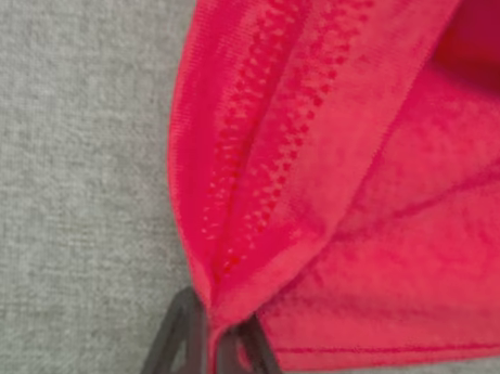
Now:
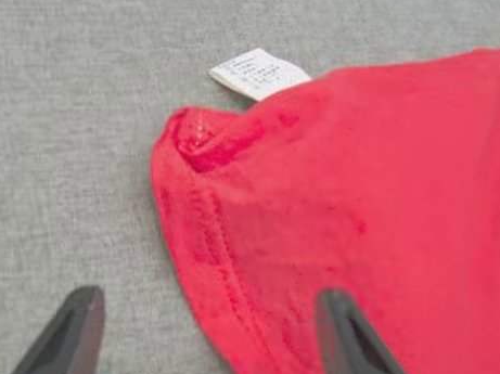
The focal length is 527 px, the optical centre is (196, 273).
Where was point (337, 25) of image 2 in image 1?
out of view
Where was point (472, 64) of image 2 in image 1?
out of view
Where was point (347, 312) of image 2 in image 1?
moved
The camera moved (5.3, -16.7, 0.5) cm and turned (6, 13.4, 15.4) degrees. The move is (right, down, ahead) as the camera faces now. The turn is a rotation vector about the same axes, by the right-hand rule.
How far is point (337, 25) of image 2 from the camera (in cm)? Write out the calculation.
Same point in image 1: out of view, so can't triangulate
Depth ≈ 22.4 cm
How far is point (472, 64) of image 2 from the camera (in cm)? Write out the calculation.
Same point in image 1: out of view, so can't triangulate
Depth ≈ 23.1 cm
